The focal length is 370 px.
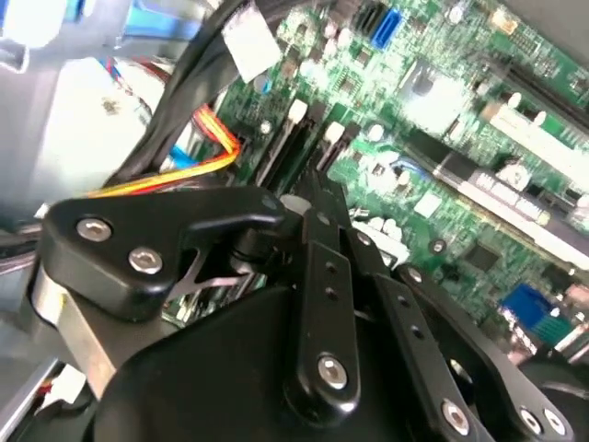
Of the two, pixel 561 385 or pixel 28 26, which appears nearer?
pixel 28 26

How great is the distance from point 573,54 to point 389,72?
9.3 cm

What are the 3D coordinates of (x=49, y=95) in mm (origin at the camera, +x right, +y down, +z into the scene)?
(-140, -70, 207)

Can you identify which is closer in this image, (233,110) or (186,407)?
(186,407)

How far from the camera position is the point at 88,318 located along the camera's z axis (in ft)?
0.228

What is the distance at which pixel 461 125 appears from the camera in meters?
0.197

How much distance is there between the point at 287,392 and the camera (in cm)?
6.3

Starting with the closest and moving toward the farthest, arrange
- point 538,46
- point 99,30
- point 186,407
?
point 186,407 < point 99,30 < point 538,46

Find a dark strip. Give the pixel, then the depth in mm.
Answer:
(294, 152), 197 mm

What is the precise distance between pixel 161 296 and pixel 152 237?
1.5 centimetres

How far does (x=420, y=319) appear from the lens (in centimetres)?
9.3

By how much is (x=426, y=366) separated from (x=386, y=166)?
0.482 ft

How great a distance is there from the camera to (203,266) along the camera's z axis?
0.108 meters

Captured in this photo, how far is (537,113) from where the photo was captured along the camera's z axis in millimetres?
188

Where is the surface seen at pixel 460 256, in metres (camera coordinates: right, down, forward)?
(0.108, 0.025, 0.234)

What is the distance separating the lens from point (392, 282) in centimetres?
10.4

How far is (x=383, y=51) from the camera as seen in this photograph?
7.14 inches

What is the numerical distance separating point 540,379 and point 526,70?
0.163 m
